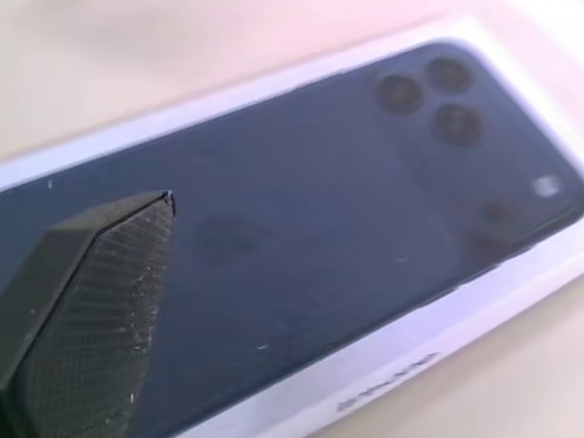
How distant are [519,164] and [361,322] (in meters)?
0.073

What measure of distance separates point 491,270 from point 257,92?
0.088 meters

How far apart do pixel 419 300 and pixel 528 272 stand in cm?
3.6

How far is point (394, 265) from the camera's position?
0.152 m

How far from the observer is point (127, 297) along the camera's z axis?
83mm

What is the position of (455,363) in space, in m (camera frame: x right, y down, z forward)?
(0.043, 0.037, 0.153)

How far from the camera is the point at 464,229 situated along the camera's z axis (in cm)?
16.0

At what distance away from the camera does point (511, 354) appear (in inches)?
6.05

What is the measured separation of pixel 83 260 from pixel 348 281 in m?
0.086

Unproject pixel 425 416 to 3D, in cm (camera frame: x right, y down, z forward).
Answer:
(3.3, 4.9, 14.8)

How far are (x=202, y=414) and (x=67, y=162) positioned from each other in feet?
0.265

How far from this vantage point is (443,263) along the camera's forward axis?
15.4 centimetres

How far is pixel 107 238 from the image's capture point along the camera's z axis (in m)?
0.078

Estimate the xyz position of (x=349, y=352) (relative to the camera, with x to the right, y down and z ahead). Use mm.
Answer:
(14, 32, 144)

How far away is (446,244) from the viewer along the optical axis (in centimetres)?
15.7

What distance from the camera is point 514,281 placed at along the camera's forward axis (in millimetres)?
160

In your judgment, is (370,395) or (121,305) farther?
(370,395)

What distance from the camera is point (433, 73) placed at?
0.628 feet

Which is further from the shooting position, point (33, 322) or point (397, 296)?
point (397, 296)

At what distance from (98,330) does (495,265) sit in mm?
115

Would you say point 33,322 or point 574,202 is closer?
point 33,322
